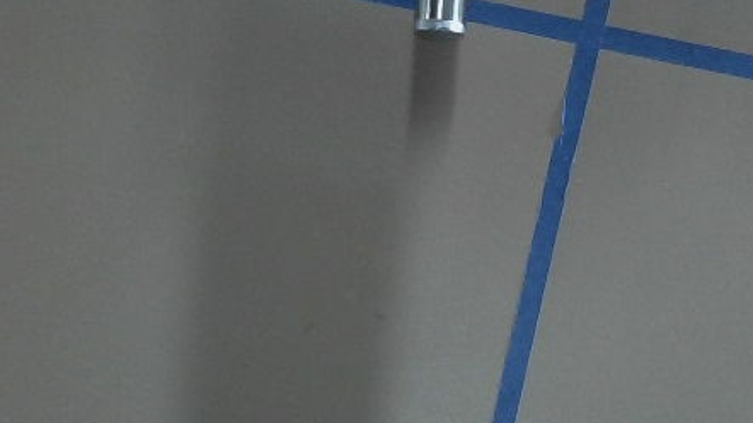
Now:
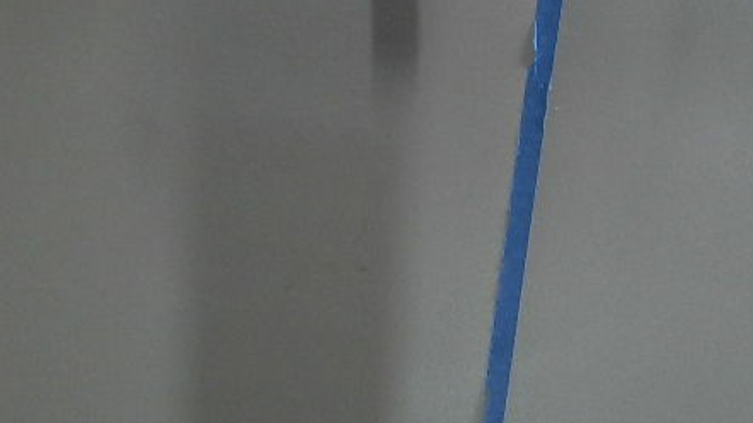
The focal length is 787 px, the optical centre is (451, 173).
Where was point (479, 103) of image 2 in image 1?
[506, 169]
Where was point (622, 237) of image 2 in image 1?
[630, 307]
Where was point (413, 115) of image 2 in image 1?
[442, 175]
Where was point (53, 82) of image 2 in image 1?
[100, 115]
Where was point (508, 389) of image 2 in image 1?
out of view
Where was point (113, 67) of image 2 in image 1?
[160, 105]
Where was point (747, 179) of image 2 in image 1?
[751, 262]
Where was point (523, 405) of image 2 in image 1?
out of view
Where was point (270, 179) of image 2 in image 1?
[300, 224]
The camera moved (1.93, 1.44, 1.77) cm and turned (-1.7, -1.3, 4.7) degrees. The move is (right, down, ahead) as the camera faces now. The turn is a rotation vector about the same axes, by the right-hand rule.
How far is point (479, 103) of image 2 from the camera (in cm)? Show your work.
In image 1: (506, 169)
Lens distortion: small
Without the rotation = (506, 169) rotated by (1.7, 1.3, -4.7) degrees = (523, 140)
Parallax in x = 523 - 479 = 44 px
Pixels from centre = 523 - 451 = 72 px
Depth = (focal length * move right - pixels from centre * move ahead) / parallax = (787 * 1.93 - 72 * 1.77) / 44 = (1518.91 - 127.44) / 44 = 1391.47 / 44 = 31.6 cm
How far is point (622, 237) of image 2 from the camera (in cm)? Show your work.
In image 1: (630, 307)
Lens distortion: small
Without the rotation = (630, 307) rotated by (1.7, 1.3, -4.7) degrees = (658, 268)
Parallax in x = 658 - 622 = 36 px
Pixels from centre = 658 - 451 = 207 px
Depth = (focal length * move right - pixels from centre * move ahead) / parallax = (787 * 1.93 - 207 * 1.77) / 36 = (1518.91 - 366.39) / 36 = 1152.52 / 36 = 32.0 cm
